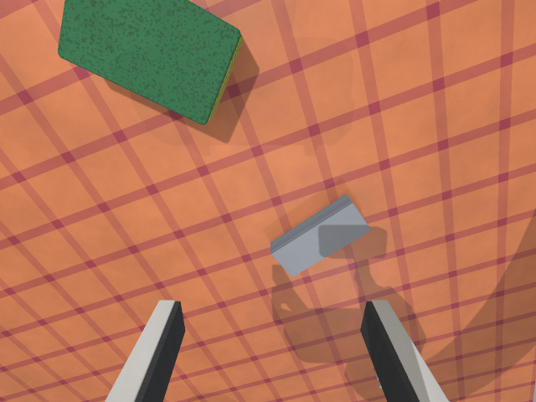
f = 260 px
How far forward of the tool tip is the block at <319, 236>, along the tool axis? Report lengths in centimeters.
14.4 cm

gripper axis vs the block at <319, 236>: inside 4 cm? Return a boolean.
false

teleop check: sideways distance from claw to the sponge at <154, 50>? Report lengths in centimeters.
left 8.1 cm

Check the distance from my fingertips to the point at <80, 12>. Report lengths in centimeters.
22.4 cm

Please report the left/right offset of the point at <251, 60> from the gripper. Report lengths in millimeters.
left 15 mm

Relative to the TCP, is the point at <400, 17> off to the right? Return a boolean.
true

